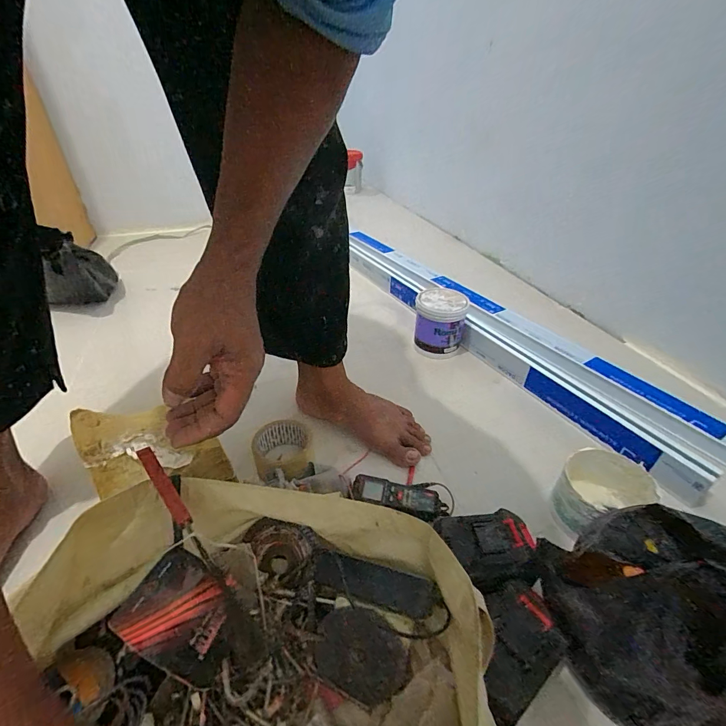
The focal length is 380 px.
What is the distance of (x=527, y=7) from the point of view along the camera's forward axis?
0.98 metres

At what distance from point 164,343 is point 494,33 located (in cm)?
152.1

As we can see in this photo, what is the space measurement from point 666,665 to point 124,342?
1632mm

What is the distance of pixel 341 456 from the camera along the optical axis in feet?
2.04

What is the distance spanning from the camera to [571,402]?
0.67 metres

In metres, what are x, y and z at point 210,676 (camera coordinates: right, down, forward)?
(-0.131, 0.269, 0.324)

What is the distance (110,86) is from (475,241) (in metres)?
1.39

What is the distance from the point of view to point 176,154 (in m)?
1.42

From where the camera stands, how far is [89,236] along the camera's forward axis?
140.2 cm

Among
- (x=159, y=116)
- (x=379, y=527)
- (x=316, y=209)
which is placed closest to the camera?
(x=379, y=527)

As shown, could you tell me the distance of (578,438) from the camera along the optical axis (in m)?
0.64

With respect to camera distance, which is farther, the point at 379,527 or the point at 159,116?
the point at 159,116

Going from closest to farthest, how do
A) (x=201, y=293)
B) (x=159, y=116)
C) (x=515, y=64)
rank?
1. (x=201, y=293)
2. (x=515, y=64)
3. (x=159, y=116)

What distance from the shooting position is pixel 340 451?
624 millimetres

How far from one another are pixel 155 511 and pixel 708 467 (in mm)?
707

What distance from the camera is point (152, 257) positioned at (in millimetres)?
1495

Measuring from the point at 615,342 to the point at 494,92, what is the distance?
0.80 m

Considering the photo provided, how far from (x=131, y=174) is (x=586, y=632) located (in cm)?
179.0

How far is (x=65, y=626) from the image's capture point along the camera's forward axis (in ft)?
1.05

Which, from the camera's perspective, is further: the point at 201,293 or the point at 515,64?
the point at 515,64

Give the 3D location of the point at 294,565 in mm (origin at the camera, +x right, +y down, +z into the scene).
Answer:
(-74, 220, 410)

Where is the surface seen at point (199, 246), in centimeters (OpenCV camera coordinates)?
(-65.5, -46.6, 151.1)

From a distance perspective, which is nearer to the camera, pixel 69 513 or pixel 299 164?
pixel 299 164
